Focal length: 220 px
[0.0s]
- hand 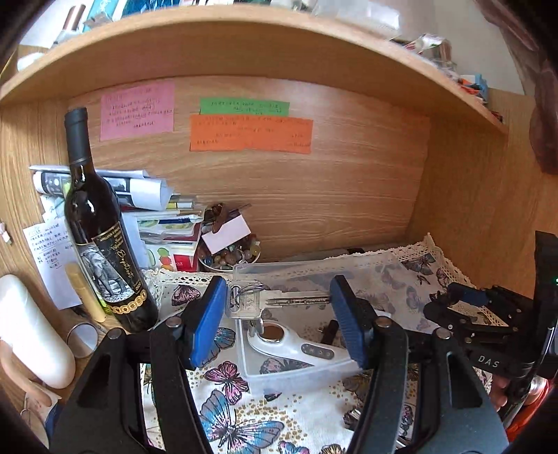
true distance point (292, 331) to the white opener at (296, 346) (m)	0.019
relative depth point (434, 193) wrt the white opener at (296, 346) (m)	0.191
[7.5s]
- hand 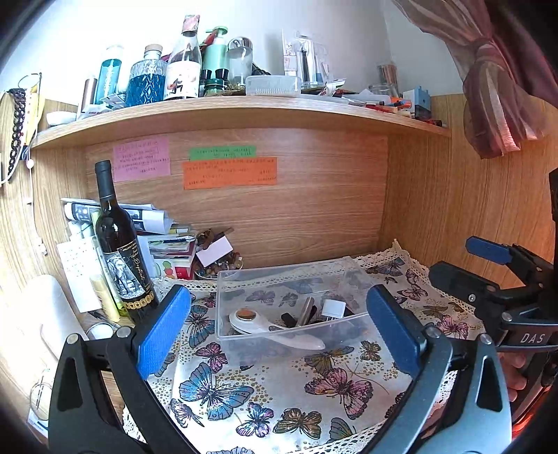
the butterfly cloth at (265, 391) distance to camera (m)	0.214
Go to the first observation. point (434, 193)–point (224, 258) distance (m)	0.485
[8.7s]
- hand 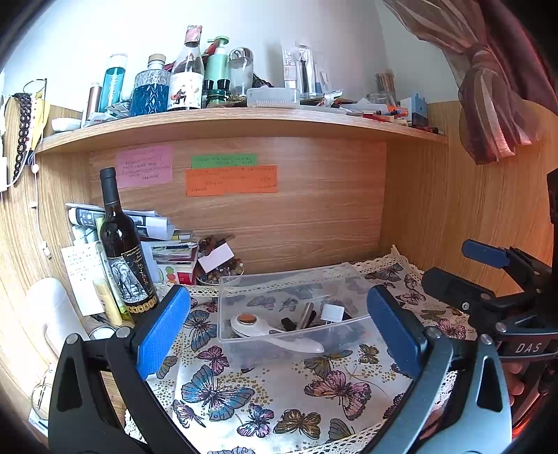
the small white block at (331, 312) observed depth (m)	0.327
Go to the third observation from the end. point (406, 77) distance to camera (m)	0.154
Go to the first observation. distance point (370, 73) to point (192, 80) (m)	0.259
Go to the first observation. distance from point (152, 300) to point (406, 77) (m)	0.428
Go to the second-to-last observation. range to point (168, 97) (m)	0.216
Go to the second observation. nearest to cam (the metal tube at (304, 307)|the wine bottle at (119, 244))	wine bottle
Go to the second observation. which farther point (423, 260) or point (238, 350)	point (423, 260)
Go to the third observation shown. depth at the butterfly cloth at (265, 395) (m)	0.215
